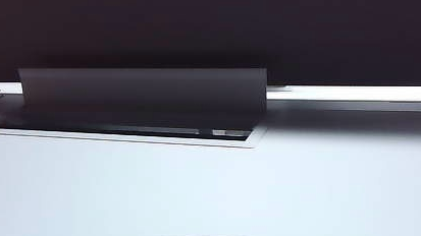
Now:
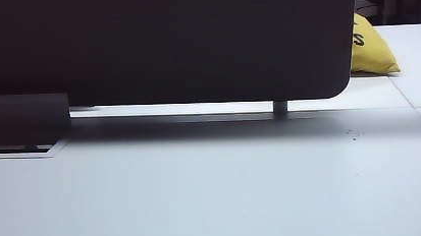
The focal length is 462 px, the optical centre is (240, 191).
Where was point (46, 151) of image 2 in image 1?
[242, 139]
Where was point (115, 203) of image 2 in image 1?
[362, 226]
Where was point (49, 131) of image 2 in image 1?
[240, 114]
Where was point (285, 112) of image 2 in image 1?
out of view
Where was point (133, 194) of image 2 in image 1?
[382, 213]
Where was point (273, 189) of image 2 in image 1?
out of view
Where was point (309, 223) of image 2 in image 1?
out of view
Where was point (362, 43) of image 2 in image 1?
out of view
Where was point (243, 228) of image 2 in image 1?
out of view
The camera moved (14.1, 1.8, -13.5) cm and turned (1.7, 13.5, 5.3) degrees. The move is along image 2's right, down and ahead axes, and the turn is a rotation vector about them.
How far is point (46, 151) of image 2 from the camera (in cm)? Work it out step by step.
Match in image 1: (242, 139)
Lens distortion: small
Without the rotation = (242, 139) rotated by (-1.7, -13.5, -5.3) degrees = (127, 157)
Parallax in x = 127 − 46 = 81 px
Pixels from centre = 127 − 240 = -113 px
Depth = (focal length × move right − pixels from centre × move ahead) / parallax = (462 × 14.1 − (-113) × (-13.5)) / 81 = (6514.2 − 1525.5) / 81 = 4988.7 / 81 = 61.6 cm
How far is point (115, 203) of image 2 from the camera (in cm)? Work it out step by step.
Match in image 1: (362, 226)
Lens distortion: small
Without the rotation = (362, 226) rotated by (-1.7, -13.5, -5.3) degrees = (254, 232)
Parallax in x = 254 − 115 = 139 px
Pixels from centre = 254 − 240 = 14 px
Depth = (focal length × move right − pixels from centre × move ahead) / parallax = (462 × 14.1 − 14 × (-13.5)) / 139 = (6514.2 − (-189)) / 139 = 6703.2 / 139 = 48.2 cm
